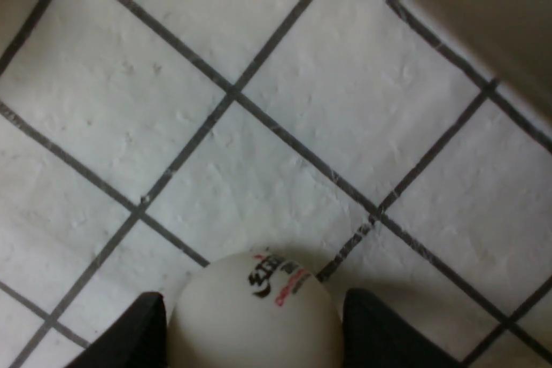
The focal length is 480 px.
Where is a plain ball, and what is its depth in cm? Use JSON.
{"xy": [256, 335], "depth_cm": 9.6}
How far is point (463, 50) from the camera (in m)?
0.119
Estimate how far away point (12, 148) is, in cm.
12.3
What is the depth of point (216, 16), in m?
0.117
